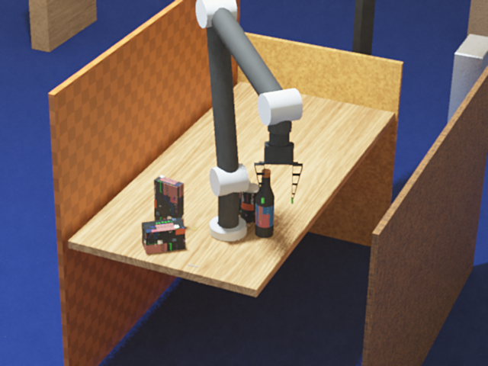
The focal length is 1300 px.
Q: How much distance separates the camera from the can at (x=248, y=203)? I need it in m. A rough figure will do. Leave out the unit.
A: 4.2
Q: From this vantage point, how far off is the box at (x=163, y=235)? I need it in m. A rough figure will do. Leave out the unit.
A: 4.1
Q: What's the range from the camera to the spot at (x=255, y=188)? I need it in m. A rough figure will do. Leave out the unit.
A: 4.2
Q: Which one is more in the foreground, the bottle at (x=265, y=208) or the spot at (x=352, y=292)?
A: bottle at (x=265, y=208)
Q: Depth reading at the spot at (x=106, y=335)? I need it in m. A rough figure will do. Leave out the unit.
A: 4.6
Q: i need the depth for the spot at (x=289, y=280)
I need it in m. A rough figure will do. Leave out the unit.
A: 5.1
